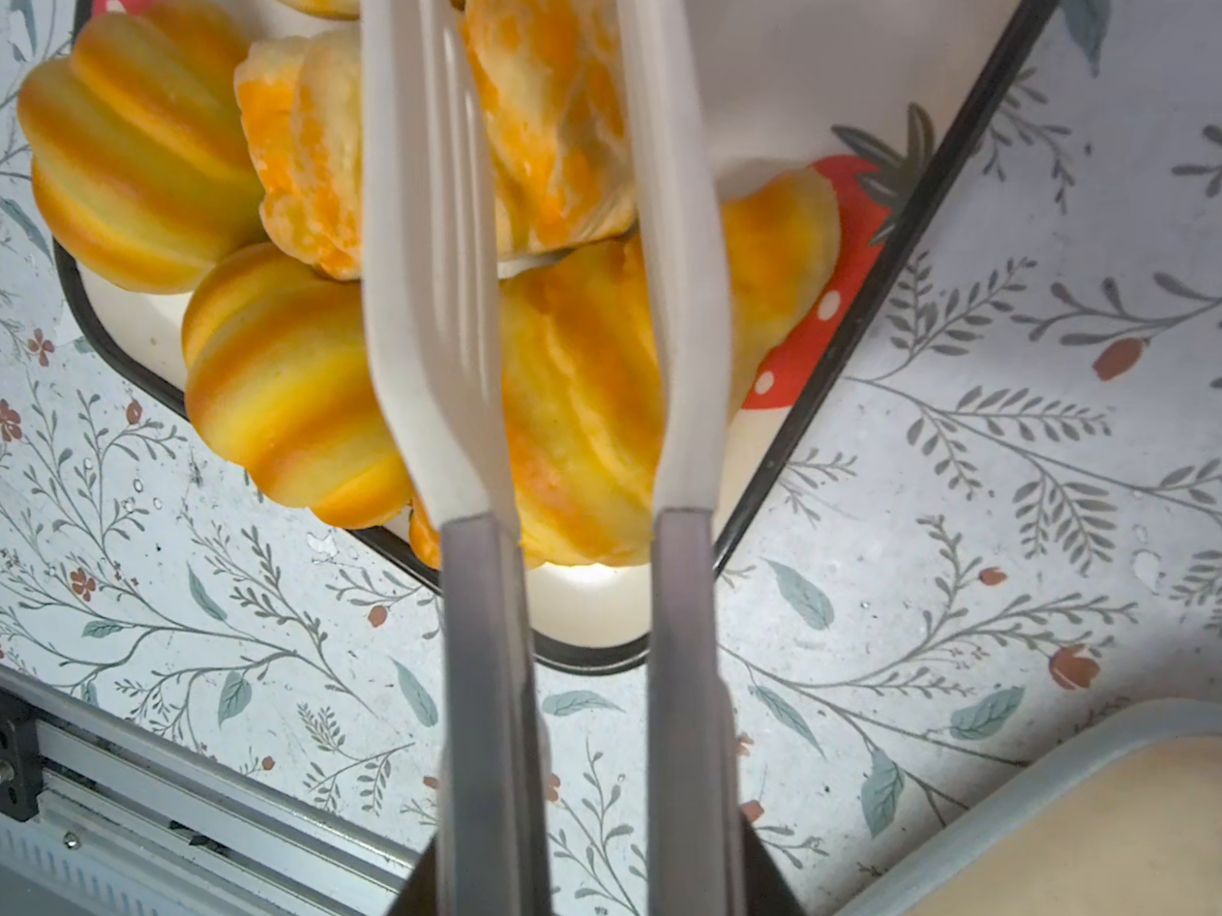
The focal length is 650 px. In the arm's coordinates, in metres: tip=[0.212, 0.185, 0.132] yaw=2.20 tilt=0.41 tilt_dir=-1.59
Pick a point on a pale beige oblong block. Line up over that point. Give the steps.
Pale beige oblong block: at (1162, 895)
Where the gripper would land: (726, 563)
Offset right in the image: about 0.108 m
Offset up in the image: about -0.049 m
Image right, in the arm's axes = (cos(yaw), sin(yaw)) = (cos(2.20), sin(2.20)) = (-0.589, 0.808)
Image up, in the arm's axes = (-sin(yaw), cos(yaw)) = (-0.808, -0.589)
Move = offset right * image right + offset up * image up = 0.108 * (-0.589, 0.808) + (-0.049) * (-0.808, -0.589) = (-0.024, 0.116) m
Target = tip + move = (0.212, 0.185) + (-0.024, 0.116) = (0.188, 0.301) m
Distance to move = sqrt((-0.024)^2 + 0.116^2) = 0.118 m
Lined up already (within 0.02 m)? 0.118 >= 0.02, so no
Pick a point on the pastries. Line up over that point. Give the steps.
Pastries: at (562, 107)
Where the gripper would land: (726, 563)
Offset right in the image: about -0.034 m
Offset up in the image: about 0.114 m
Image right, in the arm's axes = (cos(yaw), sin(yaw)) = (cos(2.20), sin(2.20)) = (-0.589, 0.808)
Image up, in the arm's axes = (-sin(yaw), cos(yaw)) = (-0.808, -0.589)
Move = offset right * image right + offset up * image up = -0.034 * (-0.589, 0.808) + 0.114 * (-0.808, -0.589) = (-0.072, -0.095) m
Target = tip + move = (0.212, 0.185) + (-0.072, -0.095) = (0.140, 0.090) m
Distance to move = sqrt((-0.072)^2 + (-0.095)^2) = 0.119 m
Lined up already (within 0.02 m)? 0.119 >= 0.02, so no
